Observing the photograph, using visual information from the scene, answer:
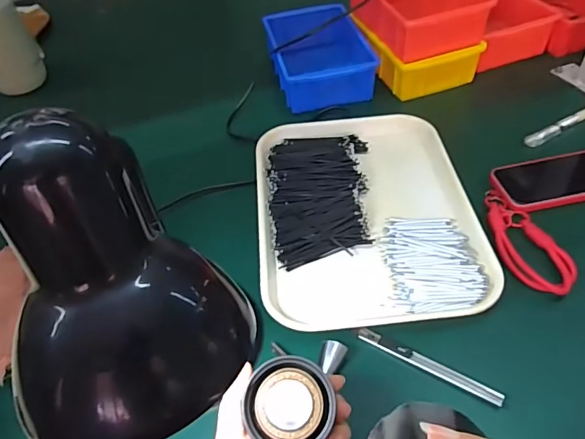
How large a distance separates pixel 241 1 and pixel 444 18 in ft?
2.261

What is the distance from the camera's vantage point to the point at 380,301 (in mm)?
451

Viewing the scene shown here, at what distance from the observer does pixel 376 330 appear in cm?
43.2

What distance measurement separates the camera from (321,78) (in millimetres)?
645

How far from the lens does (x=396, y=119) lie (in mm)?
611

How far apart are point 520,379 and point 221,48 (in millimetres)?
1028

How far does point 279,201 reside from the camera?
52.8 cm

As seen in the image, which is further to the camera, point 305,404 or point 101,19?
point 101,19

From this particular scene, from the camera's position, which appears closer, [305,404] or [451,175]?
[305,404]

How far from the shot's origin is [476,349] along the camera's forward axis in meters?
0.411

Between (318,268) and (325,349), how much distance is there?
9.5 cm

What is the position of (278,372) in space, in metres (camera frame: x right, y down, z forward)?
(-0.010, 0.107, 0.330)

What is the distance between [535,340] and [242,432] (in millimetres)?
266

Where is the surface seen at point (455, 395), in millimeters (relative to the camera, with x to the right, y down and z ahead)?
(134, 145, 386)

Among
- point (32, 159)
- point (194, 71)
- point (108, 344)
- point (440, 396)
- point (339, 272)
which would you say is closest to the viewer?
point (32, 159)

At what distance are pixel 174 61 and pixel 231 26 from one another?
169 millimetres

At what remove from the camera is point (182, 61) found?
113.3 cm

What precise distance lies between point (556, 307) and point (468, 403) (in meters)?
0.133

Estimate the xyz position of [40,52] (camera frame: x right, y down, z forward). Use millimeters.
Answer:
(-415, -274, 773)

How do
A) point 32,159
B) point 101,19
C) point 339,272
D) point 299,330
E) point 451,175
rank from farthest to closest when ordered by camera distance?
1. point 101,19
2. point 451,175
3. point 339,272
4. point 299,330
5. point 32,159

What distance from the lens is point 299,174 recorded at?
0.552m

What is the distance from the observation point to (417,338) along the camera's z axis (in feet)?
1.387

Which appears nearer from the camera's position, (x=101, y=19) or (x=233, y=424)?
(x=233, y=424)
